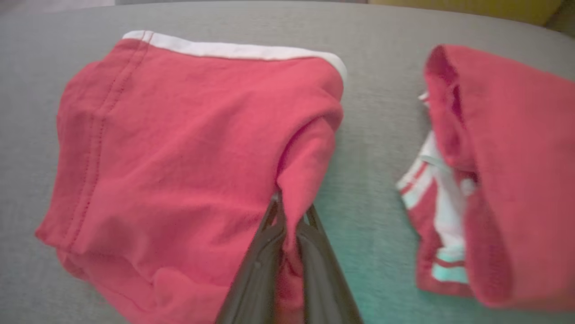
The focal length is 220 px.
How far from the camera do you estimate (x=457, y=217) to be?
12.9 centimetres

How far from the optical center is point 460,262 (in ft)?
0.372

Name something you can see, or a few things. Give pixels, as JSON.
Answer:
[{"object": "red garment", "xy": [179, 157]}]

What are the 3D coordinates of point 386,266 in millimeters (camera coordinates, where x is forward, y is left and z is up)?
(130, -59, -51)

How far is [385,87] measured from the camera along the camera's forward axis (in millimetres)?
194

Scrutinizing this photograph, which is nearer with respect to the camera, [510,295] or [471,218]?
[510,295]

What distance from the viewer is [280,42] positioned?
23.0 cm

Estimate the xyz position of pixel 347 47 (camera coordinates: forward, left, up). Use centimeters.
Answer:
(22.7, -6.2, 13.8)

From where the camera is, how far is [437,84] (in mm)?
158

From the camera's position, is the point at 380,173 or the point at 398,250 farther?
the point at 380,173

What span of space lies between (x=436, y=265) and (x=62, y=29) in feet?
1.615

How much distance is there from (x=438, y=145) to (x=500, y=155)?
0.034 m

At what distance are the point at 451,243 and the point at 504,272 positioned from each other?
0.097ft

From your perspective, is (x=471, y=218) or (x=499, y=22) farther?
(x=499, y=22)

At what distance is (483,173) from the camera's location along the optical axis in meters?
0.108

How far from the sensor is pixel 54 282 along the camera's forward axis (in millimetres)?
133

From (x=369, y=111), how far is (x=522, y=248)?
0.426 feet

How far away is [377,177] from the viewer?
153mm
